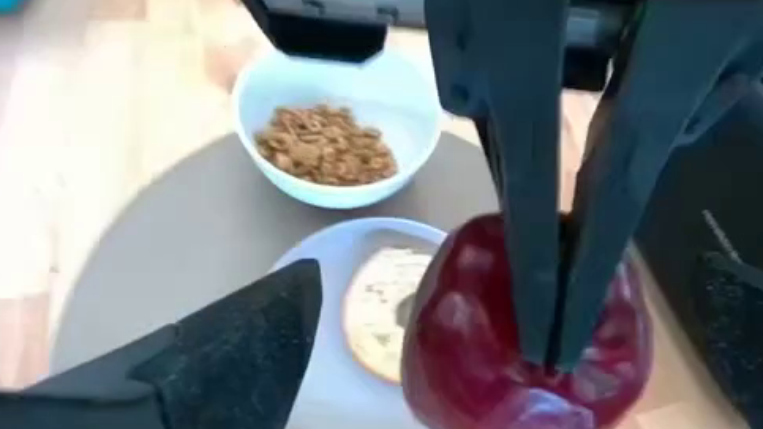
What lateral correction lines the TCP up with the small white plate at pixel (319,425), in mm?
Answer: 95 millimetres to the left, roughly.
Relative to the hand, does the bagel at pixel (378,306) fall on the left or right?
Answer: Should be left.
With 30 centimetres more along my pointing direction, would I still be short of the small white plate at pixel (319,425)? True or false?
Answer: False.
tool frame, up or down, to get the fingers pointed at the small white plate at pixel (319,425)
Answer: Move down.
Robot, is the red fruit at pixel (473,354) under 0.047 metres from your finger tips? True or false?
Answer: True.
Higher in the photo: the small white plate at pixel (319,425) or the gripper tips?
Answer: In the photo, the gripper tips appear higher than the small white plate at pixel (319,425).
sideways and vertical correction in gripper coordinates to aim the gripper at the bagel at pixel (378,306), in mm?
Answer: Move the gripper 63 millimetres to the left and 138 millimetres down.
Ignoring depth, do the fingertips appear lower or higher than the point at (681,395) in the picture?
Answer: The fingertips are higher in the picture.
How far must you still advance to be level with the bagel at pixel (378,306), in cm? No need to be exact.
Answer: Close to 22 centimetres.
